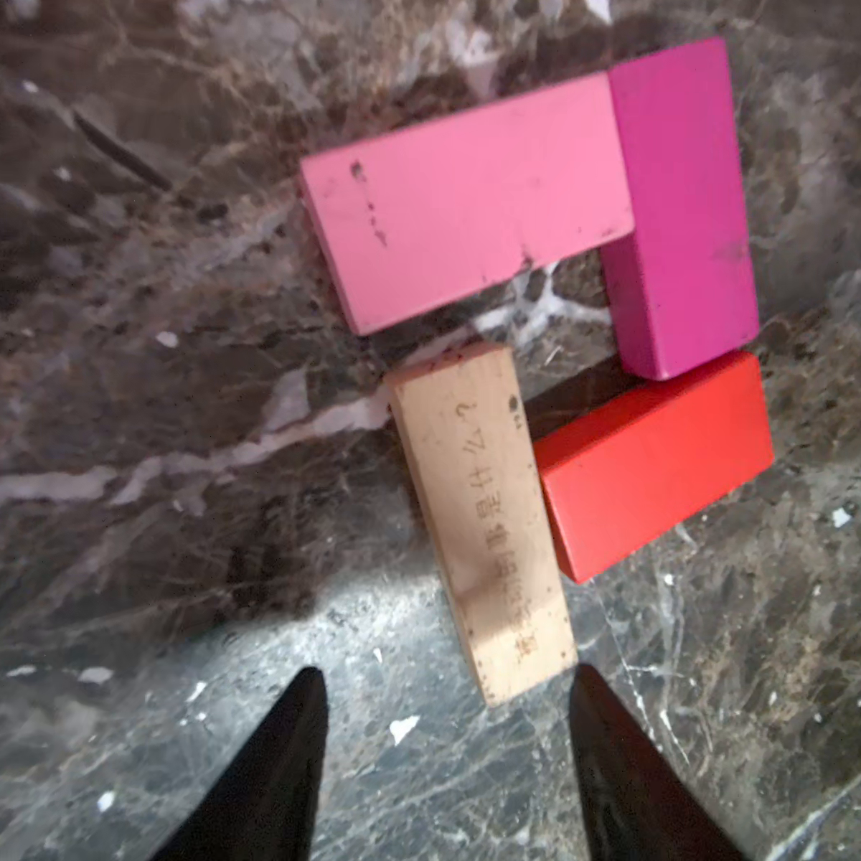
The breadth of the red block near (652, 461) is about 3 centimetres.
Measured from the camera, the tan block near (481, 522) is 10 centimetres away.
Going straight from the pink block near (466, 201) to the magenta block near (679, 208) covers 5 centimetres.
